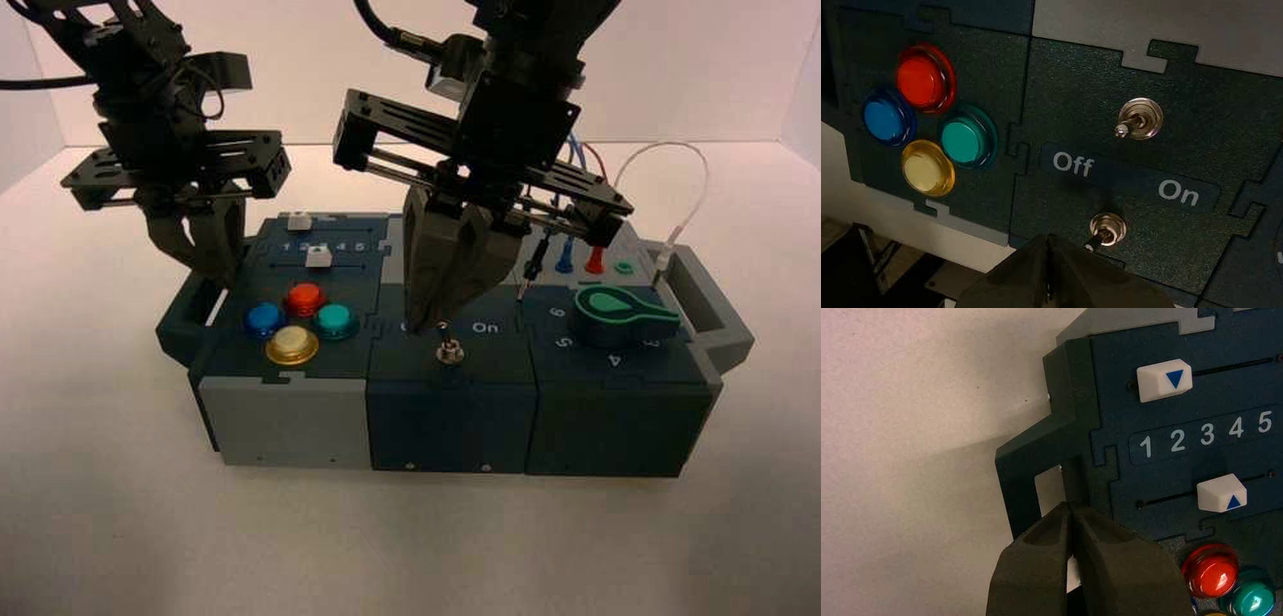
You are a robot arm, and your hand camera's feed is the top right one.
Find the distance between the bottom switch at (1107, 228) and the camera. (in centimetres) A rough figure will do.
16 cm.
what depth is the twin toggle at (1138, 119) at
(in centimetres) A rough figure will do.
13 cm.
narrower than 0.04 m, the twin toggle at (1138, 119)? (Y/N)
Y.
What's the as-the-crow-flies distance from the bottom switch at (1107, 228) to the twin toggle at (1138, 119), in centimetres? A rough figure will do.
5 cm.
